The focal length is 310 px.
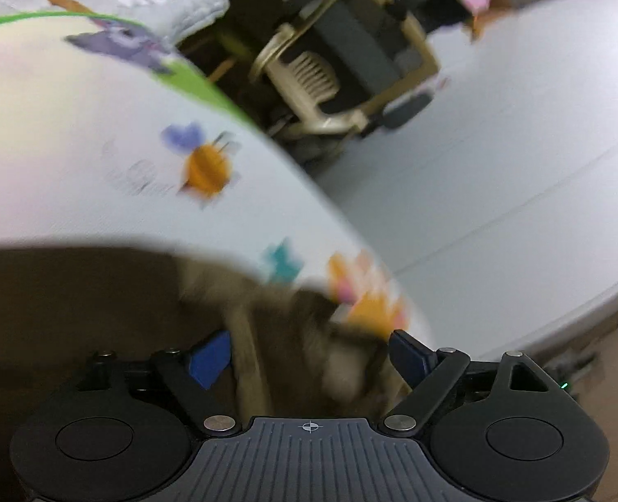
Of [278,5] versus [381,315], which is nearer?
[381,315]

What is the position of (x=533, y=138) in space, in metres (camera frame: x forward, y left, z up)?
(0.813, -0.782, 0.402)

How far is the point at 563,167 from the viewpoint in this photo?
2.320ft

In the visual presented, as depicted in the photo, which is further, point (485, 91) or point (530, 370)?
point (485, 91)

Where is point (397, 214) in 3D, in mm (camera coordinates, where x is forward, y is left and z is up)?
(1122, -330, 139)

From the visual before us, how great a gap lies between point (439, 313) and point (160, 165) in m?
0.87

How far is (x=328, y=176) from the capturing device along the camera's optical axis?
1484 millimetres

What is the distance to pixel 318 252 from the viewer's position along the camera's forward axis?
319 mm

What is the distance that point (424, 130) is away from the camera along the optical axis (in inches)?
46.45

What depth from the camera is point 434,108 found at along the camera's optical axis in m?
1.18

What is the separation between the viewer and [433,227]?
0.99 meters

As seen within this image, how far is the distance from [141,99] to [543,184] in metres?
1.04

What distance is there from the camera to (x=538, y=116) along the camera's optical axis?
0.81 metres

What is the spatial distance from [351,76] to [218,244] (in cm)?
99.4

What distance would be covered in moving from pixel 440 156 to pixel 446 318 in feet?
2.05

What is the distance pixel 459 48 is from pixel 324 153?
0.92 metres

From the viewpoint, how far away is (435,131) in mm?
1137

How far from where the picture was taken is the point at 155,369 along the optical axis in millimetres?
81

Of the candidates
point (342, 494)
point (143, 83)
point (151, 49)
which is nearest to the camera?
point (342, 494)

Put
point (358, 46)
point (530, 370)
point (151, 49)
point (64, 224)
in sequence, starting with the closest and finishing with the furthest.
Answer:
point (530, 370) → point (64, 224) → point (151, 49) → point (358, 46)

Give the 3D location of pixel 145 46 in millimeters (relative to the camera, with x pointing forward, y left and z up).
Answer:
(238, 172, 218)

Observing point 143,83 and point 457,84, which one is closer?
point 143,83

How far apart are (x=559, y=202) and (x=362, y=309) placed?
2.672 ft
